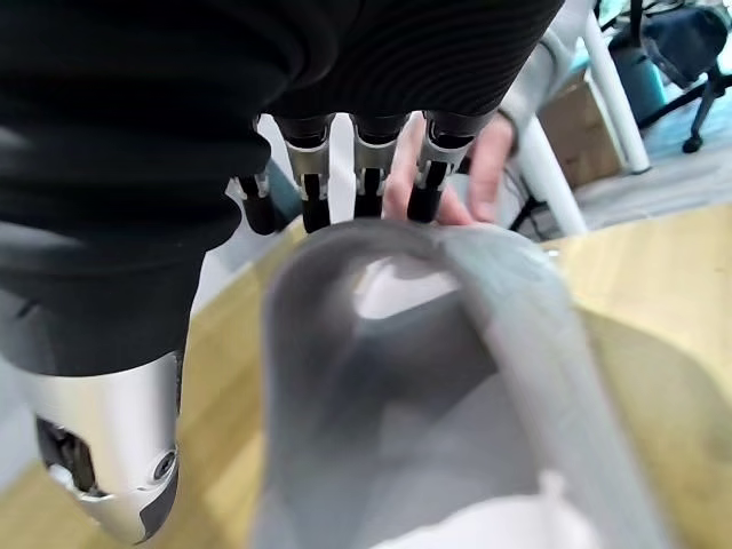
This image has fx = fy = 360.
Question: distance from camera to the spot at column 307, row 326, in cm? A rough figure will do. Answer in a sentence.
Answer: From the lens, the spot at column 307, row 326 is about 16 centimeters away.

Question: Farther one, the spot at column 476, row 61 or the spot at column 553, row 510? Answer in a sentence.
Answer: Of the spot at column 476, row 61 and the spot at column 553, row 510, the one sitting further away is the spot at column 553, row 510.

Question: From the camera, how far is the spot at column 676, row 177, in cm? A rough figure will do. Answer in a sentence.
Answer: The depth of the spot at column 676, row 177 is 117 centimeters.

